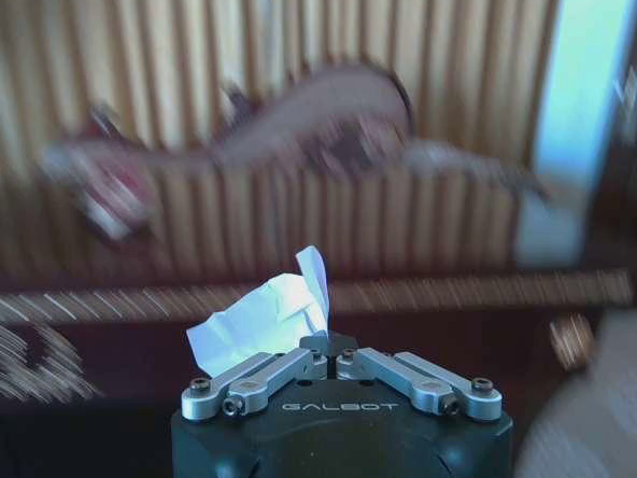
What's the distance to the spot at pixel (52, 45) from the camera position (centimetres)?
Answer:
Approximately 208.5 cm.
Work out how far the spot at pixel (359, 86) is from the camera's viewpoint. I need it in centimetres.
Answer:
Approximately 182.8 cm.
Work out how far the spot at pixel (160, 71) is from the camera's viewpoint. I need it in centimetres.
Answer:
Approximately 218.0 cm.
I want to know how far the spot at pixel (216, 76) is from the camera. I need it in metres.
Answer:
Approximately 2.200 m.
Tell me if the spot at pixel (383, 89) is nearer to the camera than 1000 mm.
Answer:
No.
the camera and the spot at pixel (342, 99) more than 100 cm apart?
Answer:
Yes.
